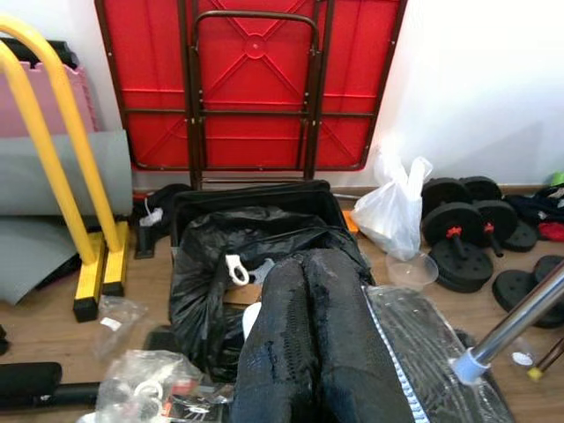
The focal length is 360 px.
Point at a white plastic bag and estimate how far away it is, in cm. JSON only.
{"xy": [386, 215], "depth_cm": 128.1}
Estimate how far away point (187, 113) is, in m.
1.068
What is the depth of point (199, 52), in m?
1.027
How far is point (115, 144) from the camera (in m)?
1.045
